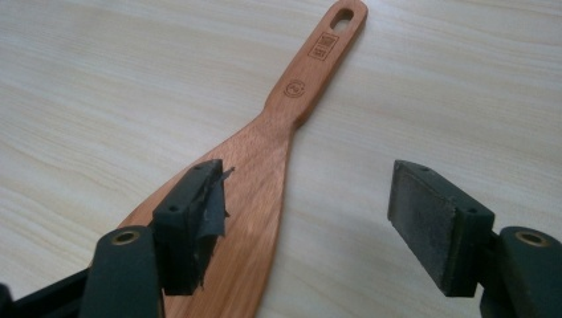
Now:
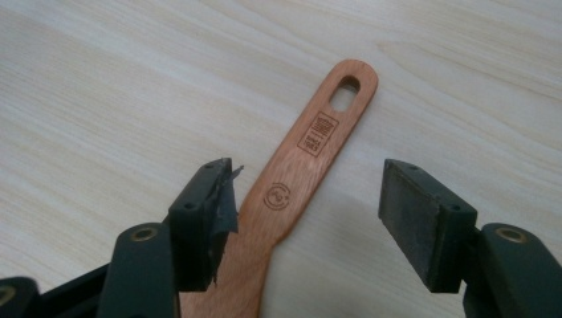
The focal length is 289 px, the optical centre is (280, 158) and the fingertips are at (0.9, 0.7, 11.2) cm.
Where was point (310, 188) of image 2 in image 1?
[321, 81]
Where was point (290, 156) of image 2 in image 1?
[302, 62]
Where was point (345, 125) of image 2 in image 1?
[344, 38]
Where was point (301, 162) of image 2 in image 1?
[311, 65]
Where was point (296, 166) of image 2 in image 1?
[308, 68]
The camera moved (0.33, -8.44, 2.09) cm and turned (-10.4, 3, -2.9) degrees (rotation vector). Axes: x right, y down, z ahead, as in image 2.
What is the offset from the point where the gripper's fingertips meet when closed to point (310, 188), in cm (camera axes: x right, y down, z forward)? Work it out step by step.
Match in image 1: (321, 81)
Lens distortion: small
With the camera's turn undone = (321, 81) rotated by (10.4, -3, 2.9) degrees = (313, 24)
Shift in y = 24 - 188 = -164 px
Pixels from centre = 24 - 158 = -134 px
Depth = (focal length * move down - pixels from centre * move ahead) / shift = (289 * (-8.44) - (-134) * 2.09) / (-164) = (-2439.16 - (-280.06)) / (-164) = -2159.1 / (-164) = 13.2 cm
Right of the camera = (x - centre x) * depth / focal length = (310 - 280) * 13.2 / 289 = 1.4 cm
Down from the camera = (y - centre y) * depth / focal length = (188 - 158) * 13.2 / 289 = 1.4 cm
Offset = (right, down, depth) - fingertips = (1.4, 1.4, 13.2) - (0.9, 0.7, 11.2) = (0.5, 0.7, 2.0) cm
Between the fingers? no
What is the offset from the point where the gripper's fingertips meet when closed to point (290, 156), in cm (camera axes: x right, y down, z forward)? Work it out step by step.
Match in image 1: (302, 62)
Lens distortion: small
With the camera's turn undone = (302, 62) rotated by (10.4, -3, 2.9) degrees = (295, 1)
Shift in y = 1 - 156 = -155 px
Pixels from centre = 1 - 158 = -157 px
Depth = (focal length * move down - pixels from centre * move ahead) / shift = (289 * (-8.44) - (-157) * 2.09) / (-155) = (-2439.16 - (-328.13)) / (-155) = -2111.03 / (-155) = 13.6 cm
Right of the camera = (x - centre x) * depth / focal length = (290 - 280) * 13.6 / 289 = 0.5 cm
Down from the camera = (y - centre y) * depth / focal length = (156 - 158) * 13.6 / 289 = -0.1 cm
Offset = (right, down, depth) - fingertips = (0.5, -0.1, 13.6) - (0.9, 0.7, 11.2) = (-0.4, -0.8, 2.4) cm
Between the fingers? no
